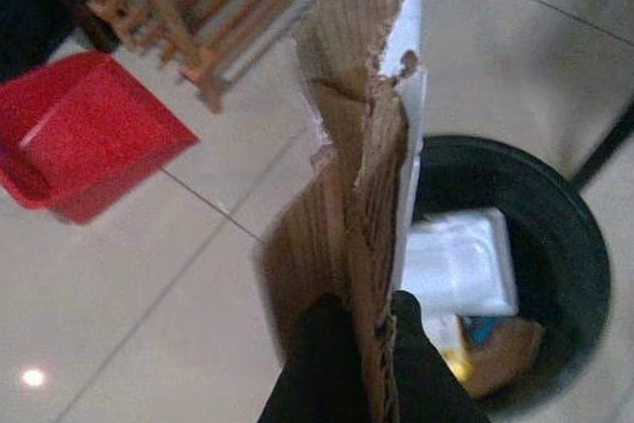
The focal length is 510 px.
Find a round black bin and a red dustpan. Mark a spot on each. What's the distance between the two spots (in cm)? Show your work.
Round black bin: at (559, 254), depth ≈ 45.4 cm
Red dustpan: at (118, 138), depth ≈ 78.5 cm
Gap across the image ≈ 56.3 cm
Depth gap = 78.5 − 45.4 = 33.1 cm
Distance = √(gap across the image² + depth gap²) = √(56.3² + 33.1²) = 65.3 cm
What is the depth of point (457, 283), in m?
0.500
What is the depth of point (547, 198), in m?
0.447
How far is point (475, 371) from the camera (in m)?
0.512
